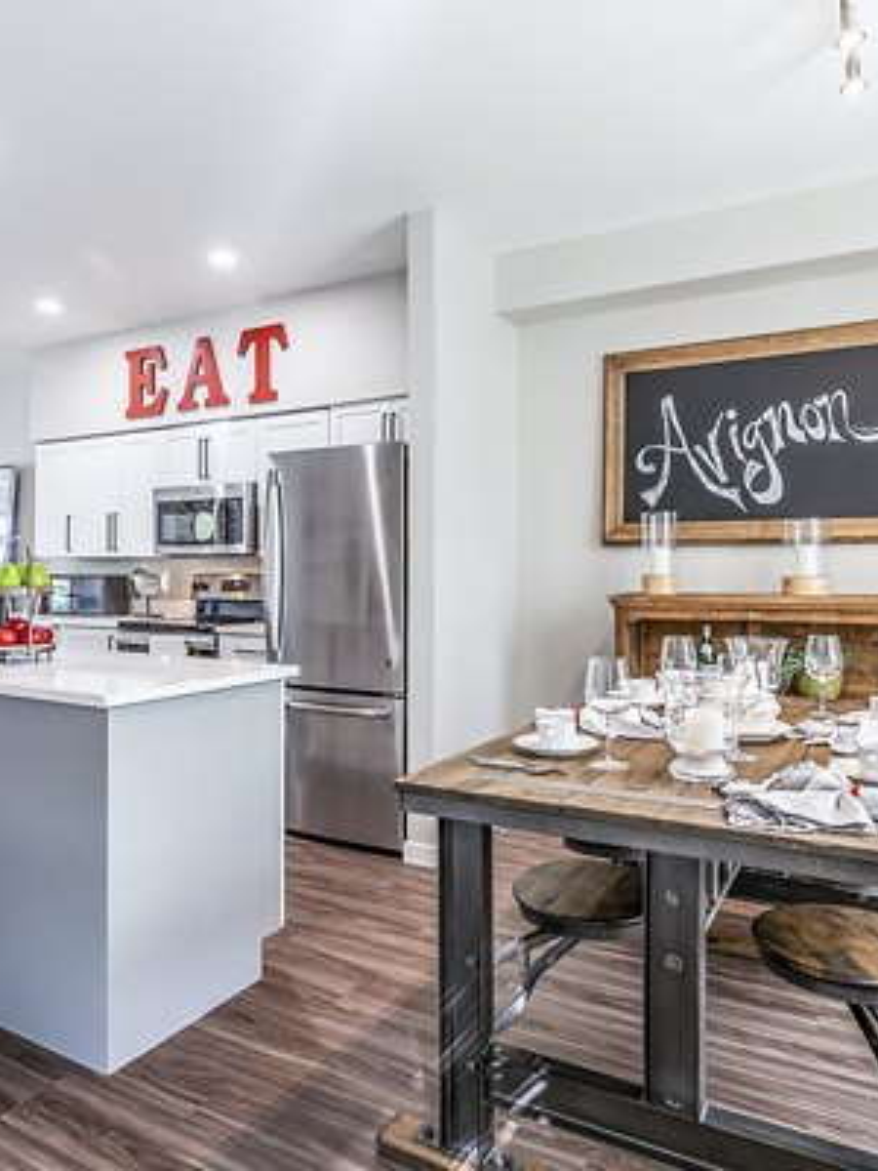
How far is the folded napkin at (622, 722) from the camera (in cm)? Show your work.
Opposite edges: (578, 722), (663, 722)
Actual size across the line of sight ≈ 20.8 cm
Apparent size = 663 − 578 = 85 px
Focal length ≈ 830 px
Distance = focal length × actual size ÷ apparent size = 830 × 20.8 ÷ 85 = 203.1 cm
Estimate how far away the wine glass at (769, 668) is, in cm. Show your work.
Opposite edges: (769, 636), (769, 693)
Actual size across the line of sight ≈ 14.5 cm
Apparent size = 693 − 636 = 57 px
Distance = focal length × actual size ÷ apparent size = 830 × 14.5 ÷ 57 = 211.1 cm
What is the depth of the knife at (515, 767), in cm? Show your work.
Opposite edges: (470, 759), (560, 771)
Actual size across the line of sight ≈ 18.7 cm
Apparent size = √((560 − 470)² + (771 − 759)²) = 91 px
Distance = focal length × actual size ÷ apparent size = 830 × 18.7 ÷ 91 = 170.6 cm
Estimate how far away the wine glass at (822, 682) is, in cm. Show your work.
Opposite edges: (822, 634), (822, 719)
Actual size across the line of sight ≈ 21.9 cm
Apparent size = 719 − 634 = 85 px
Distance = focal length × actual size ÷ apparent size = 830 × 21.9 ÷ 85 = 213.8 cm
